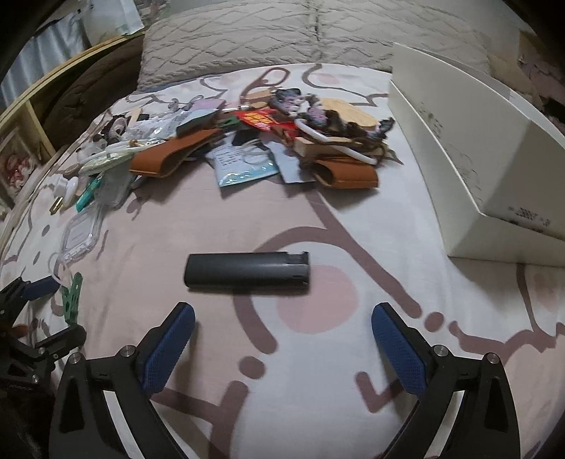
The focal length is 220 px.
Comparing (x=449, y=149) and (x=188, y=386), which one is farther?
(x=449, y=149)

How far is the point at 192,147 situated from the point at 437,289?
0.24 m

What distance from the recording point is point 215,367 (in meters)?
0.10

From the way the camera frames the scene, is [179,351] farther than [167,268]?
No

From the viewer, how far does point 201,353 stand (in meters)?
0.10

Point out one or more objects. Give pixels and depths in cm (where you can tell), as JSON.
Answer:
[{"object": "black lighter", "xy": [247, 270], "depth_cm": 12.3}, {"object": "white box", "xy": [487, 148]}]

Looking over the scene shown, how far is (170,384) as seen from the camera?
0.09 meters

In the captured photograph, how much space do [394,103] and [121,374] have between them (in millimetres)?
391

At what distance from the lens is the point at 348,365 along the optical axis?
9.5 centimetres

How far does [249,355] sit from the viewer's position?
10.3 centimetres

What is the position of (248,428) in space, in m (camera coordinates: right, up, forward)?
(-0.018, -0.093, 0.078)

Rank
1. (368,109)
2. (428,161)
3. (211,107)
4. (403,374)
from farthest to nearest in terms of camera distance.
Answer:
(368,109), (211,107), (428,161), (403,374)

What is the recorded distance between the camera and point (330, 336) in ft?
0.35

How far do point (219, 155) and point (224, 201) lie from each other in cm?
6.0

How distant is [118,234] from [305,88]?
364mm

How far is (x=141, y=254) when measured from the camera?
0.480 ft

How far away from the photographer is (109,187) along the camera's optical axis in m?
0.20

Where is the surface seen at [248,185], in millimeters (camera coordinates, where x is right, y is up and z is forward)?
(-31, 49, 178)
